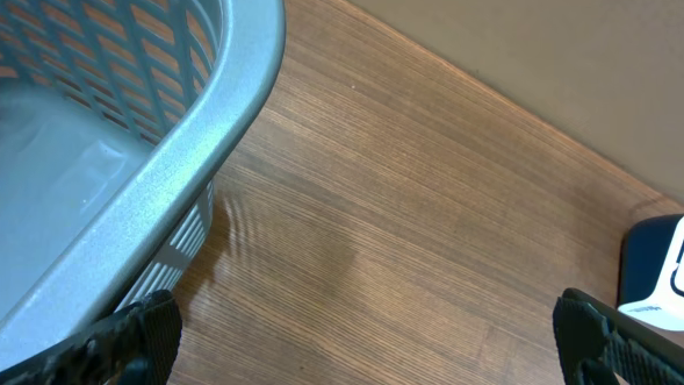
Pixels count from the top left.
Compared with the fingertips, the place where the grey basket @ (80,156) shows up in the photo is higher.
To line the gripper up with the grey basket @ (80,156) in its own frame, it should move 25 cm to the left and 5 cm down.
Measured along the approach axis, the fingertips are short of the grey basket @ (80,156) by 22 cm.
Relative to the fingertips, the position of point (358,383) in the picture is lower.
